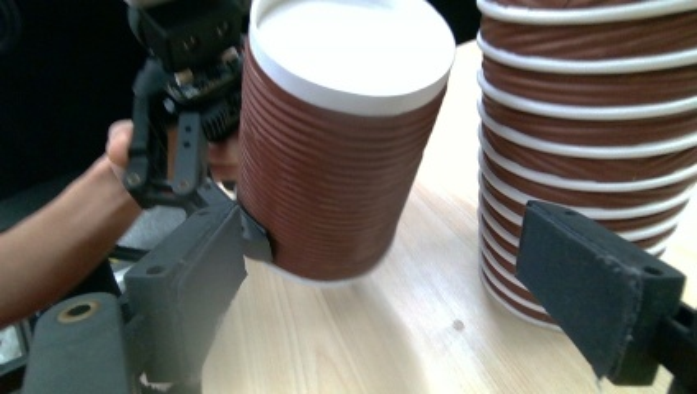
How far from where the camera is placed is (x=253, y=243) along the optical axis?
0.477ft

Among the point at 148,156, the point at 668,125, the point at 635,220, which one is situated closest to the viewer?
the point at 668,125

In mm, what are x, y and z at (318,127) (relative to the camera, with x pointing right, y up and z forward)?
(-9, 21, 108)

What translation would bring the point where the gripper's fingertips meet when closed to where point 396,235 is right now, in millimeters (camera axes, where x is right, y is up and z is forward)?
(29, -20, 158)

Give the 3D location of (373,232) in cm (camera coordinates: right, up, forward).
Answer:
(1.1, -1.4, 14.8)

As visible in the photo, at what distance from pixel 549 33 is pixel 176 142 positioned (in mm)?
169

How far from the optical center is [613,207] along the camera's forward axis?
0.134 m

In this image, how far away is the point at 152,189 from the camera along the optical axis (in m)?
0.158

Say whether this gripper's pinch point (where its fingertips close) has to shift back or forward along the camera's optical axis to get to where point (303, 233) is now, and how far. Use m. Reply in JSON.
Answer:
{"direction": "forward", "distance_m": 0.030}

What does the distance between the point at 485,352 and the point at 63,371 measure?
188 millimetres

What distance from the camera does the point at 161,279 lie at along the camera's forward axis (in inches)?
2.40

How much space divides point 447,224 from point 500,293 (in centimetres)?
7.6

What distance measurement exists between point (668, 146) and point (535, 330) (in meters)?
0.116

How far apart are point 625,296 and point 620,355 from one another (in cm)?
1.2

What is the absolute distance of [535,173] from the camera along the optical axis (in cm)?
14.0

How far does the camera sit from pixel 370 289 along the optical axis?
0.776 ft

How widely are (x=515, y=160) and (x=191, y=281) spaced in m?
0.131

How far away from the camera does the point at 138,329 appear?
0.198 ft

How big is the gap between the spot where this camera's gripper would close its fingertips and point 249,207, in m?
0.062

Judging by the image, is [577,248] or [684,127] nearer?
[577,248]

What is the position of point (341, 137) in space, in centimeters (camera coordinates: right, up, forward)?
(-0.2, 1.9, 11.0)

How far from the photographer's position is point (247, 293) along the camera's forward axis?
10.08 inches

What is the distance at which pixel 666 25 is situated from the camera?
0.318ft

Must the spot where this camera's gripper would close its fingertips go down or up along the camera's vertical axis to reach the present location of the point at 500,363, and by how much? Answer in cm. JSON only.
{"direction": "down", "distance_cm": 7.7}

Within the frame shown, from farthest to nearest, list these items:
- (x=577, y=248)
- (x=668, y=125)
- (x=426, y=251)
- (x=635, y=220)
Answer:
(x=426, y=251)
(x=635, y=220)
(x=668, y=125)
(x=577, y=248)

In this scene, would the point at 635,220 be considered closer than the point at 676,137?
No

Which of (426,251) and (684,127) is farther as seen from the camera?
(426,251)
